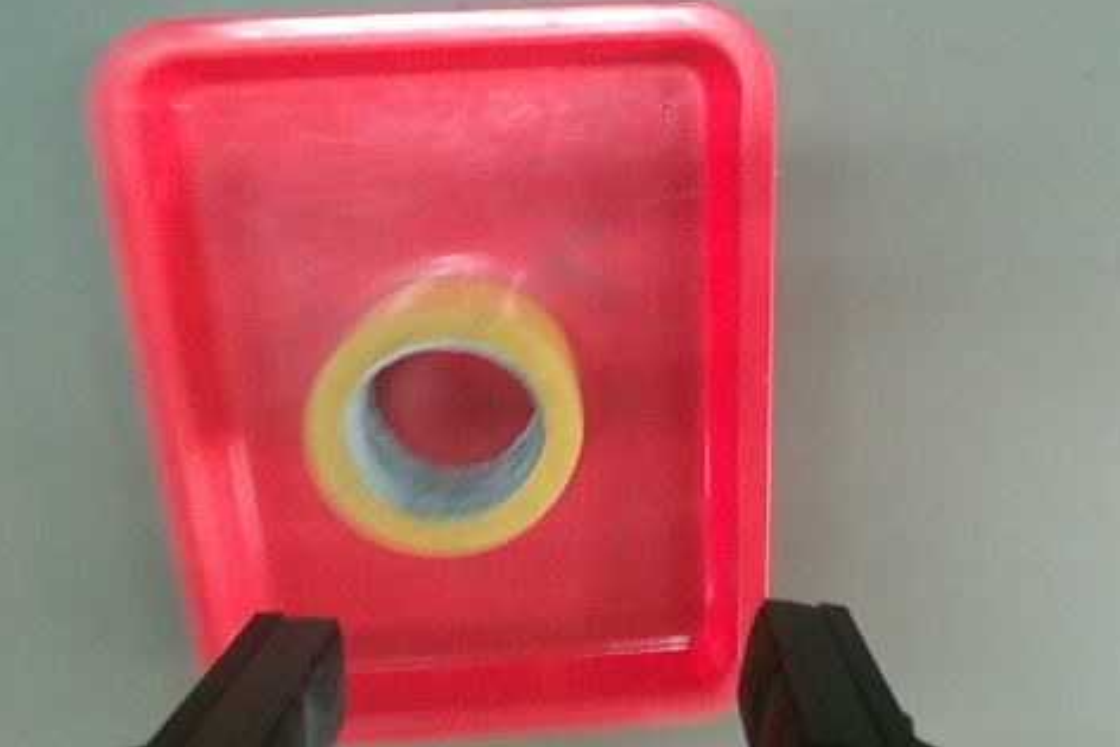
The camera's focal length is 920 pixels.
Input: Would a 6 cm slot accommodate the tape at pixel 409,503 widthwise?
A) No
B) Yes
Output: A)
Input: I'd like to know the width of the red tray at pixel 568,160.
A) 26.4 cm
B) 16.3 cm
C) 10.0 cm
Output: A)
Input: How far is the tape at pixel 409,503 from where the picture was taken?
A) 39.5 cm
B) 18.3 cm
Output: A)
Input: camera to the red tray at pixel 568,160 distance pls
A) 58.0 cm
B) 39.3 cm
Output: B)
